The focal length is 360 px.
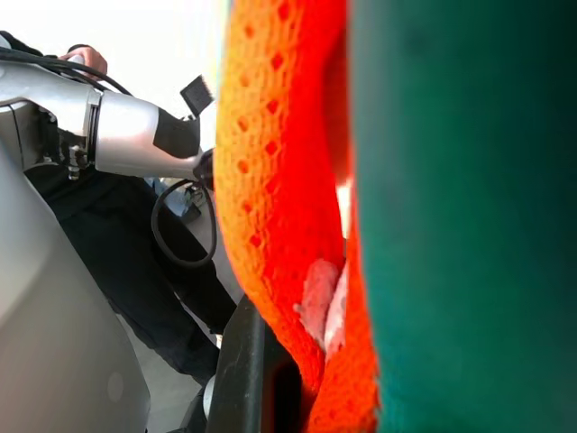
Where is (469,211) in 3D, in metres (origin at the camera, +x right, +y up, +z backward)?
(0.022, 0.001, -0.043)

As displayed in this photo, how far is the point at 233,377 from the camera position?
63 millimetres

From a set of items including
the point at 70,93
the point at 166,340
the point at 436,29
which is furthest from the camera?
the point at 166,340

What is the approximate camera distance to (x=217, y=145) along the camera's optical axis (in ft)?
0.182

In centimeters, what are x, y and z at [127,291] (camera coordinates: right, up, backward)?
(-38.0, -18.4, -86.0)

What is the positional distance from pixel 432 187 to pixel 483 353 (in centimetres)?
2.3

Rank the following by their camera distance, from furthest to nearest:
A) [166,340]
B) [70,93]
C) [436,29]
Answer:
[166,340] → [70,93] → [436,29]

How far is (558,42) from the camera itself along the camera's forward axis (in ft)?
0.125

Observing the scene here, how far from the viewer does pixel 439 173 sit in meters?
0.043

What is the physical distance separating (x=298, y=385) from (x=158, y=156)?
27.8 cm

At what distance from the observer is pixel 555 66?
3.8 centimetres

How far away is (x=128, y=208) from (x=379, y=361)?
870 millimetres

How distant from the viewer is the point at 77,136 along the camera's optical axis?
272mm

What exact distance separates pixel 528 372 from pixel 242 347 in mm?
44

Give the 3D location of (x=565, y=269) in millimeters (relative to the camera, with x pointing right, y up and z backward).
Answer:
(34, -6, -43)

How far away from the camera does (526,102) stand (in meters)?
0.040

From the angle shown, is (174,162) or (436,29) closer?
(436,29)

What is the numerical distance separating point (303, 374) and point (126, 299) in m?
0.915

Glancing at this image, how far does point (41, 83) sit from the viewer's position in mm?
260

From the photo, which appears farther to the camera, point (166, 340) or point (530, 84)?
point (166, 340)

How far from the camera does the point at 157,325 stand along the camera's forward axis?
0.903 meters

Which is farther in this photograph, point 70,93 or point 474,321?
point 70,93

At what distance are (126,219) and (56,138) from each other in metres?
0.603
